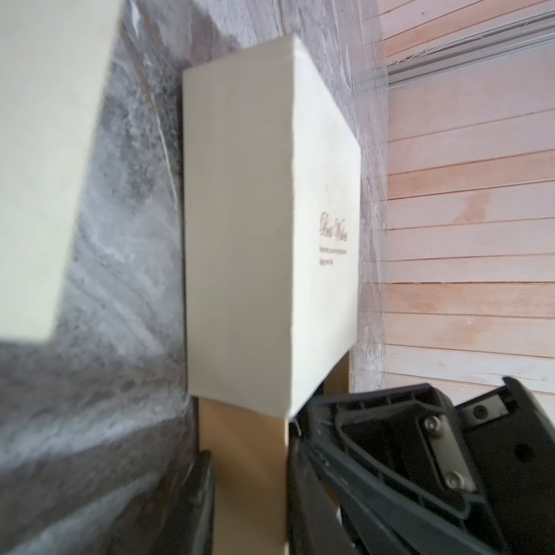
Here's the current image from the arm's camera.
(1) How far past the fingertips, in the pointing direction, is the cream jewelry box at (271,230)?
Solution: 0.016 m.
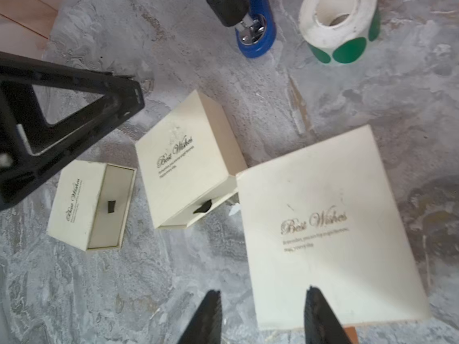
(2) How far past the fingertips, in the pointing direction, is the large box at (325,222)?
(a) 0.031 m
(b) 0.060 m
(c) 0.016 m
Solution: b
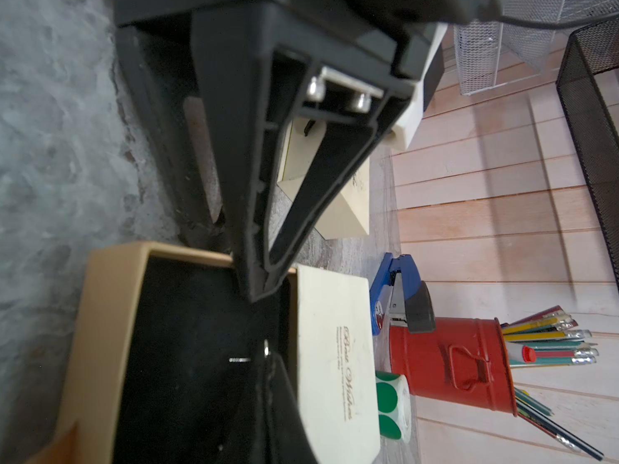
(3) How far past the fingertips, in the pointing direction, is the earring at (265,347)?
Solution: 0.008 m.
